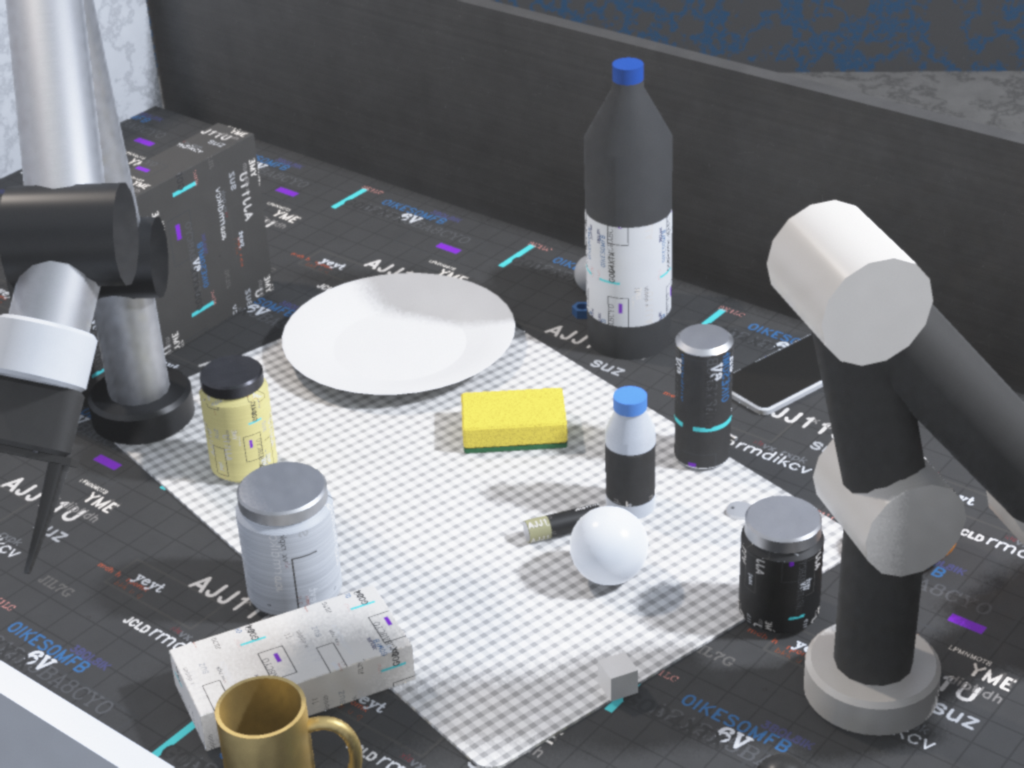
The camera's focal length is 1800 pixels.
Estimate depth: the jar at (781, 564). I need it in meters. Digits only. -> 1.46
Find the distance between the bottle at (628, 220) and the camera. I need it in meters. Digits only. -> 1.79
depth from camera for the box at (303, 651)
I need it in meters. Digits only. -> 1.45
